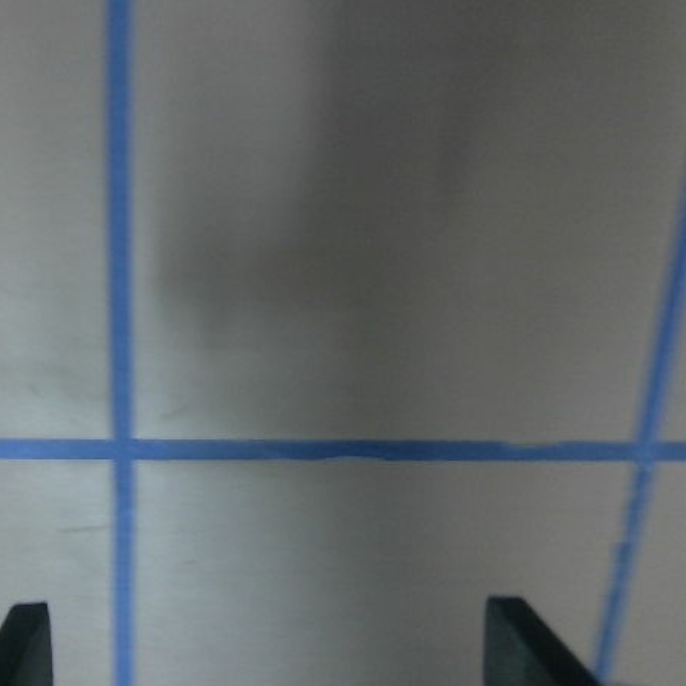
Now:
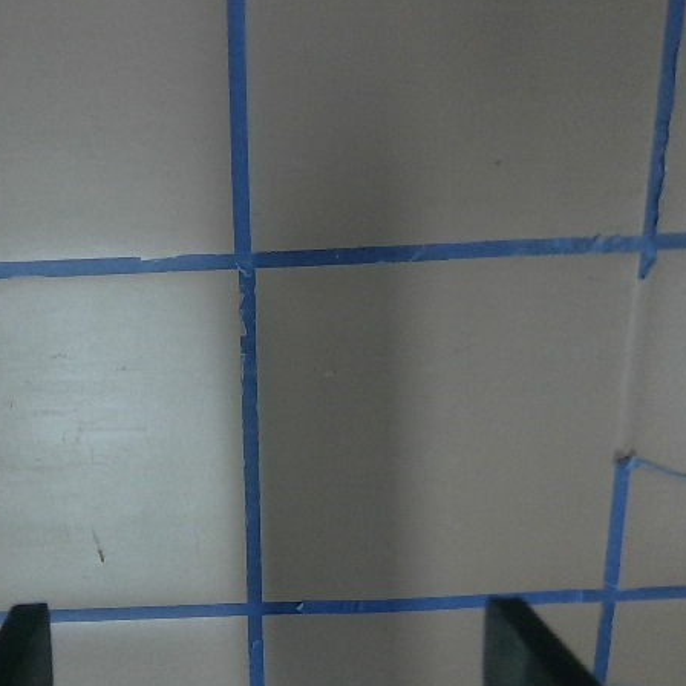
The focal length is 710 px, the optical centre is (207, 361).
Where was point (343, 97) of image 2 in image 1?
out of view
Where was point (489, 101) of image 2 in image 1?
out of view
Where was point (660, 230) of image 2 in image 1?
out of view
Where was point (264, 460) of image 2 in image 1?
hidden
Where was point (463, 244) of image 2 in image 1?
out of view
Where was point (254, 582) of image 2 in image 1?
out of view
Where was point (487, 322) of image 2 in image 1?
out of view
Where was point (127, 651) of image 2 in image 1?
out of view
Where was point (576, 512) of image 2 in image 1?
out of view
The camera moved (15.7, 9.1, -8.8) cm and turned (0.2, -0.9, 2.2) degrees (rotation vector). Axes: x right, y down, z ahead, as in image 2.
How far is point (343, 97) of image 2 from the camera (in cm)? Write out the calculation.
Same point in image 1: out of view, so can't triangulate
Depth by eye ≈ 40.5 cm
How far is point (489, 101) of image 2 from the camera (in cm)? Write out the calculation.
Same point in image 1: out of view, so can't triangulate
Depth by eye ≈ 40.5 cm
